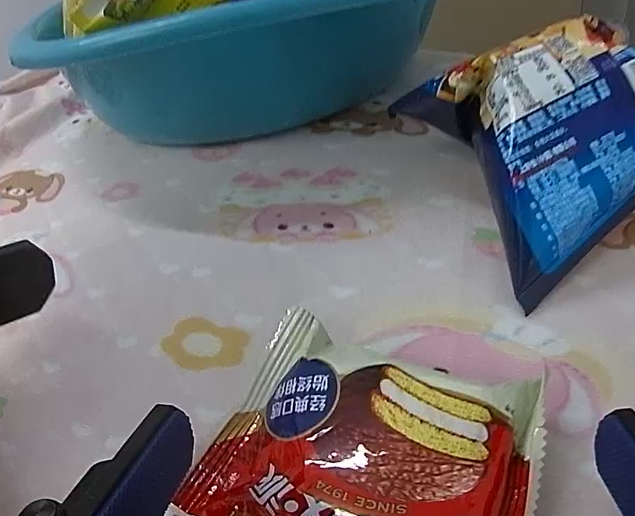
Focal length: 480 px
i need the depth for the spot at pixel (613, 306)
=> 16.7 centimetres.
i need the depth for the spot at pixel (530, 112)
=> 16.0 centimetres.
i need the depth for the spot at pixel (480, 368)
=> 15.9 centimetres.
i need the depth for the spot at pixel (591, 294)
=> 17.3 centimetres.
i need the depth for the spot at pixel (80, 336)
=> 19.4 centimetres.
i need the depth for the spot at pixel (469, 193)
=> 22.8 centimetres.
